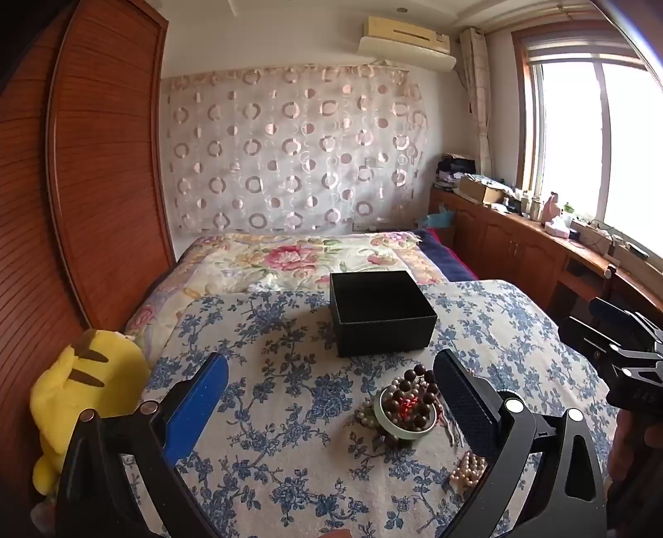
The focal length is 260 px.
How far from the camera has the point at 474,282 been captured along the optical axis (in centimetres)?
49.2

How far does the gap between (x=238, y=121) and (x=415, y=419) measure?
87.82 inches

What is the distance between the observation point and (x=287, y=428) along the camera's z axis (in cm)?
23.0

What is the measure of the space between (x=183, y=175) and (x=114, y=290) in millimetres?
1540

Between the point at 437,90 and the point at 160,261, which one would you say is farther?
the point at 437,90

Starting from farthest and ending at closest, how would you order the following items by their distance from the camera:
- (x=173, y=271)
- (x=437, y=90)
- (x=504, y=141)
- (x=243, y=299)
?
1. (x=437, y=90)
2. (x=504, y=141)
3. (x=173, y=271)
4. (x=243, y=299)

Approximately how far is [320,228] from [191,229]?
47.51 inches

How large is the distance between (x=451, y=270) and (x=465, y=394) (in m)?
1.237

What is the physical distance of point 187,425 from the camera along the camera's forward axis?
65 mm

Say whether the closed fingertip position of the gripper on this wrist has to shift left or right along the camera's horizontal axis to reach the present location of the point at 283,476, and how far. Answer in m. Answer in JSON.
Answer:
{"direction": "left", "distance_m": 0.044}

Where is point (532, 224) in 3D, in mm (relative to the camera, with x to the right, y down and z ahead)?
(1261, -356, 1199)

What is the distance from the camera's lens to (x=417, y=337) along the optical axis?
31.7cm

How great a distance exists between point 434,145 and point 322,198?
1.191m

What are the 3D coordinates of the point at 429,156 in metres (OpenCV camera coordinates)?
(0.918, -1.169, 2.051)

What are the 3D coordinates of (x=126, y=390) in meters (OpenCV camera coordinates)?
(-0.456, 0.242, 0.392)

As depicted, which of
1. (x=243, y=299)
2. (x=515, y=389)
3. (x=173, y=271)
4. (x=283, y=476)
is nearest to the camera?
(x=283, y=476)

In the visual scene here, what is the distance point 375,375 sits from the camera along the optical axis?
29.4cm

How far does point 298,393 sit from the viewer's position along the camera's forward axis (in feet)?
0.889

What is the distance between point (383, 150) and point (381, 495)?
2281 millimetres

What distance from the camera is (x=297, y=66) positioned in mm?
1527

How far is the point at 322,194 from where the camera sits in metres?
2.118

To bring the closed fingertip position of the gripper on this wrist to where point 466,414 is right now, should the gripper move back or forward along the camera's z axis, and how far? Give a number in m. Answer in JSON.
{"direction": "back", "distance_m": 0.060}

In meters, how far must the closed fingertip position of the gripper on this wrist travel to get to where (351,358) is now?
0.203

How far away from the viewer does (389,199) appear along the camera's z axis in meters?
2.186

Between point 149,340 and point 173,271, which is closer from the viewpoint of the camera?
point 149,340

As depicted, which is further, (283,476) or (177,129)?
(177,129)

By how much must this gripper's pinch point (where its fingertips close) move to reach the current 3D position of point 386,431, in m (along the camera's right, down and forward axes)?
(0.056, 0.117, 0.091)
